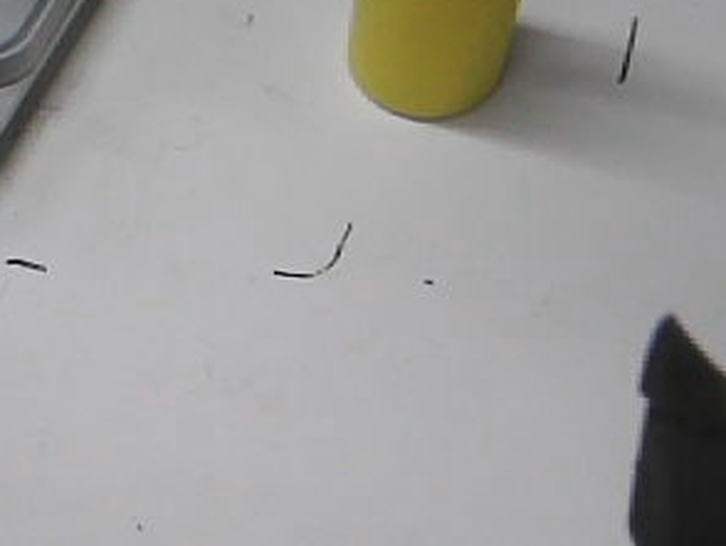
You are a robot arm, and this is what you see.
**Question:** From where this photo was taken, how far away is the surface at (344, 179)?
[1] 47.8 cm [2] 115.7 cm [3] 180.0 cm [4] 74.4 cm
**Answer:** [1] 47.8 cm

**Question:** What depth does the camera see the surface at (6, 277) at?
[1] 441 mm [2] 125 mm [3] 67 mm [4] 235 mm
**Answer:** [1] 441 mm

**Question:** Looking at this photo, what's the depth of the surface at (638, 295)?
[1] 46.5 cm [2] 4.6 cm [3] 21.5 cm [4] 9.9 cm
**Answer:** [1] 46.5 cm

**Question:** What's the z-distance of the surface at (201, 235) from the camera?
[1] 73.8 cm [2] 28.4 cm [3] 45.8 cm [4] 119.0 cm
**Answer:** [3] 45.8 cm

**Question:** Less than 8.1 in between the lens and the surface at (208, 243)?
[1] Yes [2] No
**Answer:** [2] No

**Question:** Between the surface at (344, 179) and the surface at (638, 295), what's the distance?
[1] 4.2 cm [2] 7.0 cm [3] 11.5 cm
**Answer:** [3] 11.5 cm

